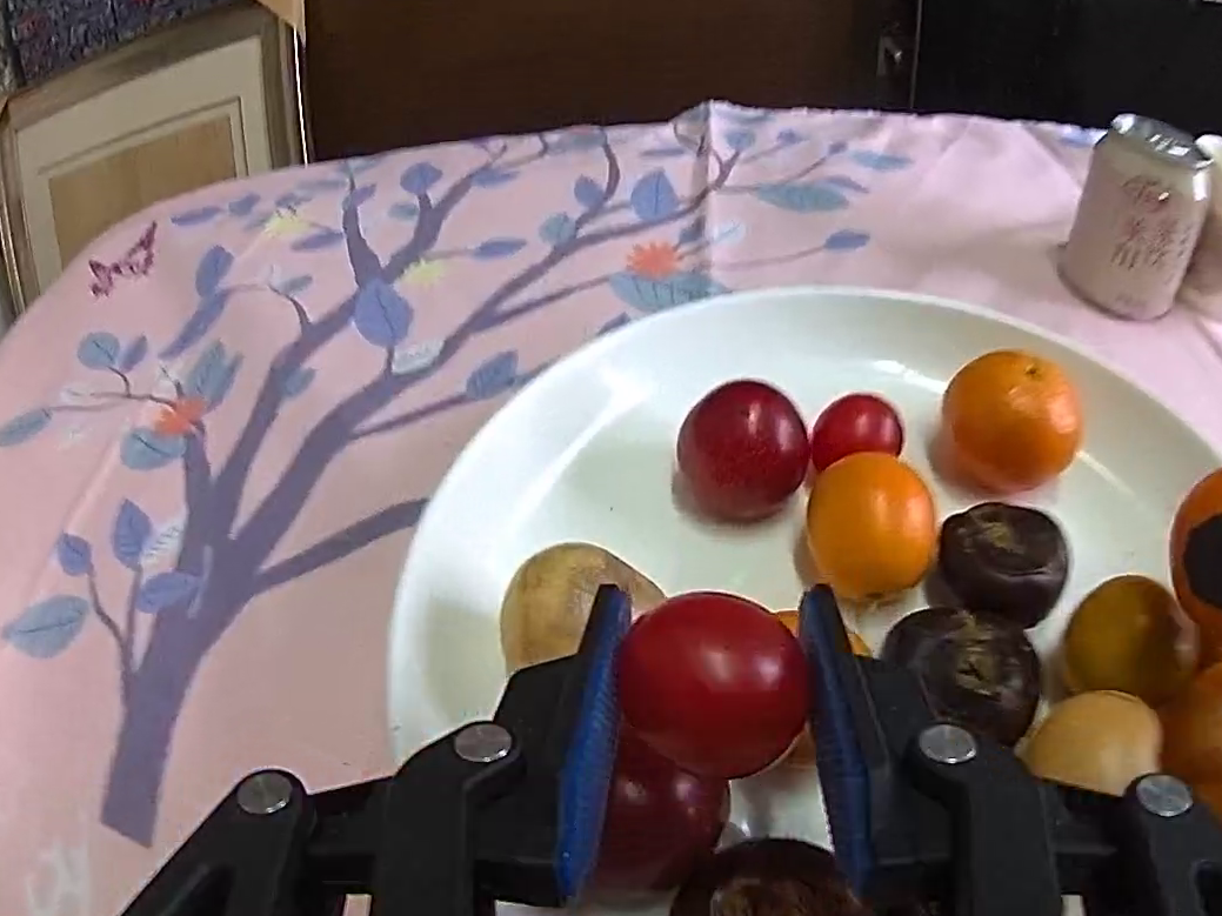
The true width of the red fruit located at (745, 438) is 1.5 inches.
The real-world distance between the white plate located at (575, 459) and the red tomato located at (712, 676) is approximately 4.9 inches.
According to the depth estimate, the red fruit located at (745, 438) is 7.9 inches from the camera.
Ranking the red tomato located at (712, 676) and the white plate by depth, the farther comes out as the white plate.
